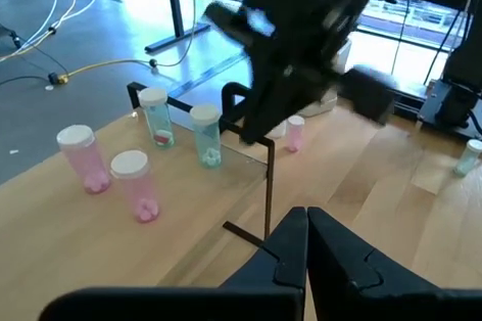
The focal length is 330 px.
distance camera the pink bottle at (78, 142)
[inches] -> 10.8 inches
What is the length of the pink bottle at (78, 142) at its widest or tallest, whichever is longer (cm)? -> 6.6 centimeters
